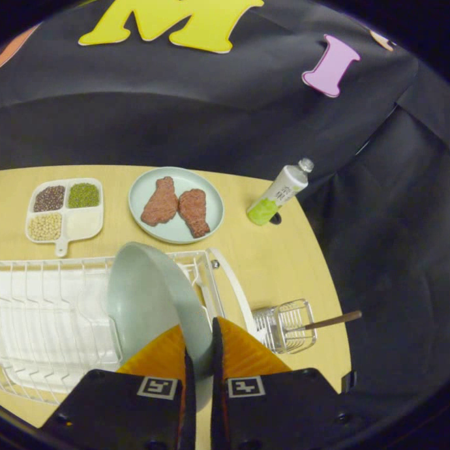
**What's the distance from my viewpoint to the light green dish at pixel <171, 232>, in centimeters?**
The distance from the camera to the light green dish at pixel <171, 232> is 41.7 cm.

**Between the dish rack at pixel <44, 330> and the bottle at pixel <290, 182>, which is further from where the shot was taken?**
In terms of distance to the camera, between the bottle at pixel <290, 182> and the dish rack at pixel <44, 330> the larger belongs to the bottle.

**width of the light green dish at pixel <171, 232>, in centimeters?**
The span of the light green dish at pixel <171, 232> from edge to edge is 20.7 cm.

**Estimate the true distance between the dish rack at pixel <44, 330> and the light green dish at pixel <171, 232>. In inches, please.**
The estimated distance from the light green dish at pixel <171, 232> to the dish rack at pixel <44, 330> is 12.8 in.

